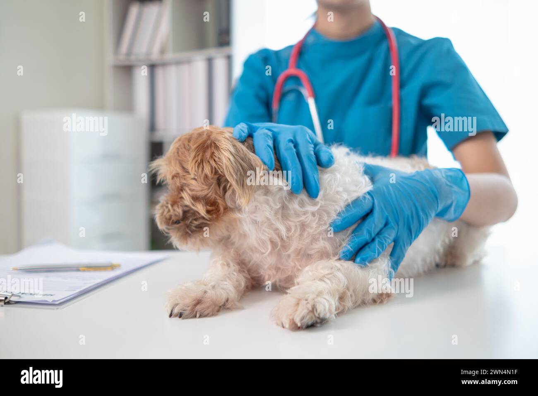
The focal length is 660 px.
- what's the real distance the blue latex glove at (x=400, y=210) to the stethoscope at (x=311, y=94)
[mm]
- 367 mm
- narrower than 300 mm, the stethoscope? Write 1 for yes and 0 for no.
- 1
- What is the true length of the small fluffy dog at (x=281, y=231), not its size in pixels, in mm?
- 429 mm
